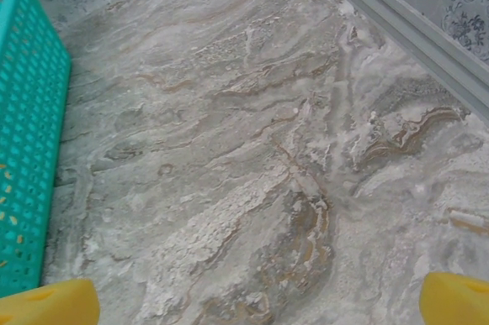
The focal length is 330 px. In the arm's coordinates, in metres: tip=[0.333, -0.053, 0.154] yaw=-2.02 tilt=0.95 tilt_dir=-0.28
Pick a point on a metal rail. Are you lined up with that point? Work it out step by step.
Metal rail: pixel (422, 41)
Spot straight below the gripper: (309, 319)
Error right in the image ~ 0.126 m
Error up in the image ~ 0.231 m
Image right, in the arm's axes = (cos(yaw), sin(yaw)) = (cos(-2.02), sin(-2.02)) = (-0.434, -0.901)
Image up, in the arm's axes = (-sin(yaw), cos(yaw)) = (0.901, -0.434)
Move = error right * image right + error up * image up = 0.126 * (-0.434, -0.901) + 0.231 * (0.901, -0.434) = (0.153, -0.214) m
New position = tip + move = (0.333, -0.053) + (0.153, -0.214) = (0.486, -0.267) m
Length of the move = sqrt(0.153**2 + (-0.214)**2) = 0.263 m
Lined up (within 0.02 m)? 0.263 >= 0.02, so no
